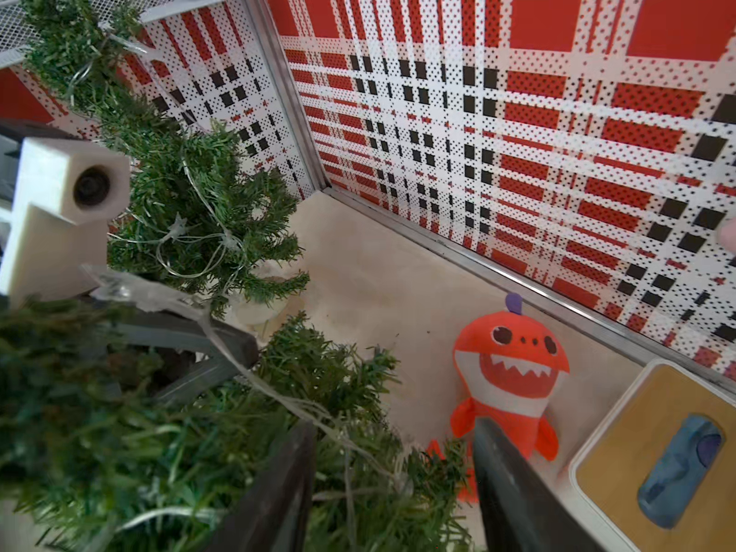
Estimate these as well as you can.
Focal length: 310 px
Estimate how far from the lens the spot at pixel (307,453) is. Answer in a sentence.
It's roughly 9.4 cm from the lens.
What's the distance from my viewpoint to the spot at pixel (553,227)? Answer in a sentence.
It's about 44.0 cm away.
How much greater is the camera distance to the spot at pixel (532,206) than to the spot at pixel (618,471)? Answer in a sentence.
The spot at pixel (532,206) is farther by 17.1 cm.
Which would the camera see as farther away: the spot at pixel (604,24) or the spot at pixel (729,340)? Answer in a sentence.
I'd go with the spot at pixel (729,340).
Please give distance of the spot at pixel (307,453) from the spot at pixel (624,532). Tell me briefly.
Roughly 32.0 cm.
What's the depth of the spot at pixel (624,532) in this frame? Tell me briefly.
24.8 cm or so.
